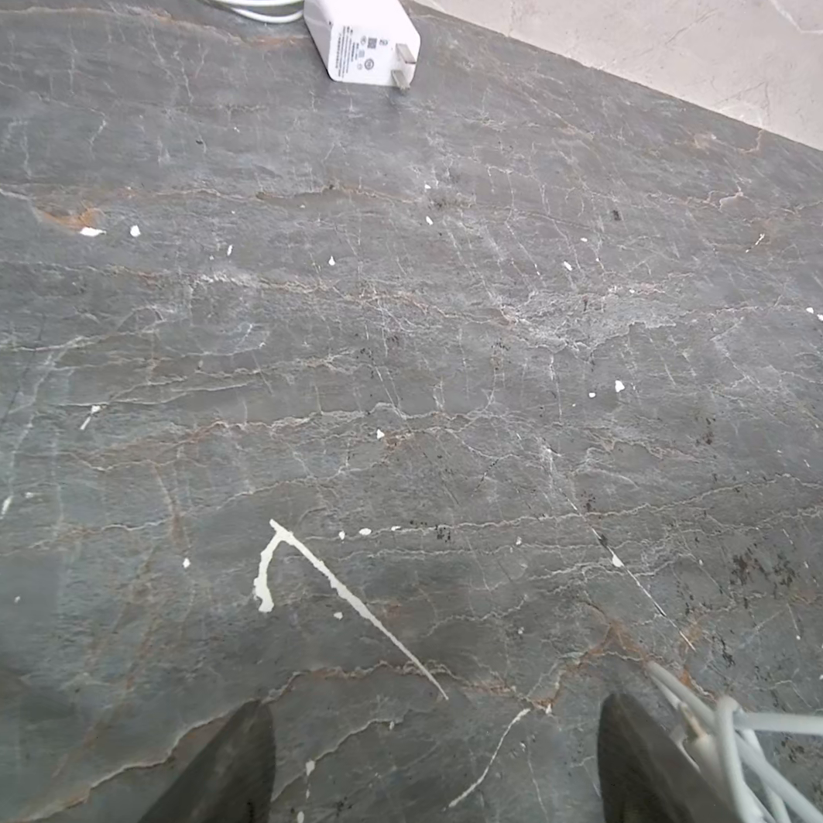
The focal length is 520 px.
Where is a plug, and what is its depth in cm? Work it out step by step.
Location: (364, 33)
Edges: (316, 45), (419, 45)
Size in pixels = 419 - 316 = 103 px
Real size ≈ 5.5 cm
Depth = focal length · real size / size in pixels = 520 · 5.5 / 103 = 27.8 cm
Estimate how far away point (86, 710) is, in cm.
12.2
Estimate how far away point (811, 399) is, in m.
0.26
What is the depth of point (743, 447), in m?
0.23
